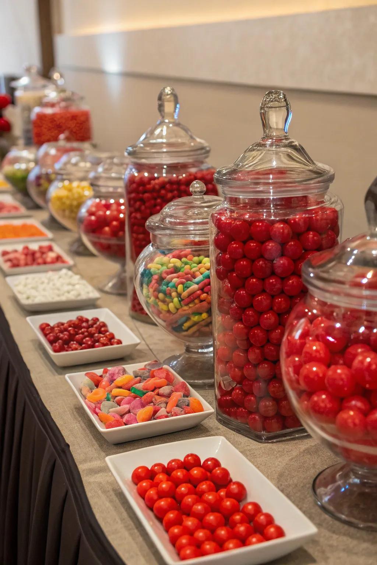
How far are the glass jar lid at (274, 158) and the red candy in jar at (264, 269) from each other in mm?
127
Please report the distance between the lens and the spot at (265, 157). (in mm)
1113
Give me the depth of the glass jar lid at (274, 158). (in mm)
1112
please estimate depth for the red candy in jar at (264, 269)
(in mm)
1074
Which one is closer to the lens, the spot at (274, 186) or the spot at (17, 347), in this image?
spot at (274, 186)
Q: distance between the white rectangular tray at (142, 426) and the spot at (265, 157) in mm?
322
If you measured straight from the spot at (274, 186) to the spot at (145, 418) with a ruler, what would you get in mm?
290
Give me the range from the camera to the white rectangular tray at (142, 426). (in mm)
1115
